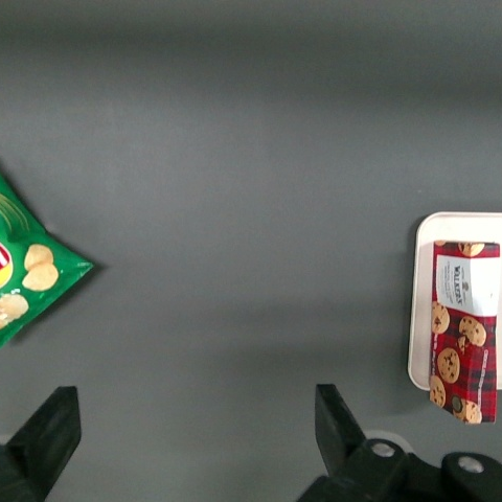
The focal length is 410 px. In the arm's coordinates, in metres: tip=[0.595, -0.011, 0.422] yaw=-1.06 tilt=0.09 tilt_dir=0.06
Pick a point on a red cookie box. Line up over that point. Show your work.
Red cookie box: pixel (465, 267)
Spot straight below the gripper: (202, 270)
Gap right in the image ≈ 0.312 m
Gap up in the image ≈ 0.009 m
Image right, in the arm's axes = (cos(yaw), sin(yaw)) = (cos(-1.06), sin(-1.06)) = (0.489, -0.872)
Image up, in the arm's axes = (-sin(yaw), cos(yaw)) = (0.872, 0.489)
Move = gap right × image right + gap up × image up = 0.312 × (0.489, -0.872) + 0.009 × (0.872, 0.489) = (0.160, -0.268) m
Goal = tip + move = (0.595, -0.011) + (0.160, -0.268) = (0.755, -0.279) m
Distance to move = √(0.160² + (-0.268)²) = 0.312 m
Already lined up (within 0.02 m)? 0.312 ≥ 0.02, so no
